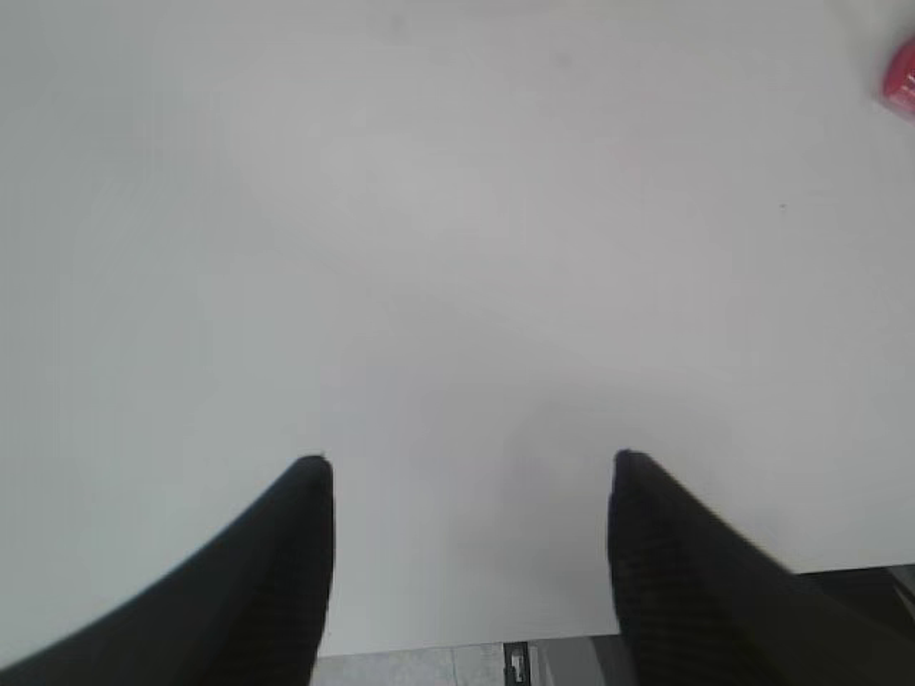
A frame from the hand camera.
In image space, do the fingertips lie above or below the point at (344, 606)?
above
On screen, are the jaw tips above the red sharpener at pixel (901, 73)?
no
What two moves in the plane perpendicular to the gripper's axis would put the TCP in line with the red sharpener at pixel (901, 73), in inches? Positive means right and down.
(7.7, -2.4)
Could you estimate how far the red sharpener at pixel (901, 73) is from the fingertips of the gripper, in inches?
12.4
